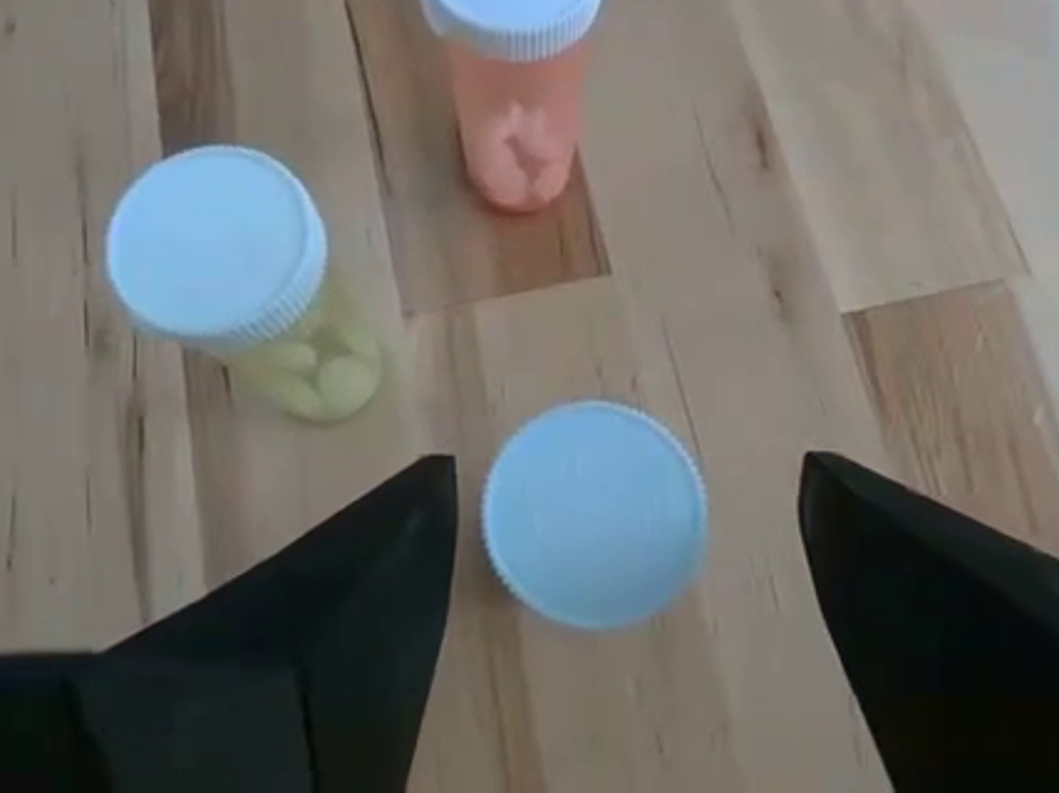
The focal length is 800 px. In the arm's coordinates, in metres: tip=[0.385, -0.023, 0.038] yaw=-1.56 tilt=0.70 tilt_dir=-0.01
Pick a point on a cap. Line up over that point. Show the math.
Cap: pixel (593, 516)
Where the gripper would land: (647, 482)
Offset right in the image: about -0.008 m
Offset up in the image: about -0.006 m
Image right, in the arm's axes = (cos(yaw), sin(yaw)) = (cos(-1.56), sin(-1.56)) = (0.011, -1.000)
Image up, in the arm's axes = (-sin(yaw), cos(yaw)) = (1.000, 0.011)
Move = offset right * image right + offset up * image up = -0.008 * (0.011, -1.000) + (-0.006) * (1.000, 0.011) = (-0.006, 0.008) m
Target = tip + move = (0.385, -0.023) + (-0.006, 0.008) = (0.379, -0.015) m
Distance to move = sqrt((-0.006)^2 + 0.008^2) = 0.010 m
Already lined up (within 0.02 m)? 0.010 < 0.02, so yes
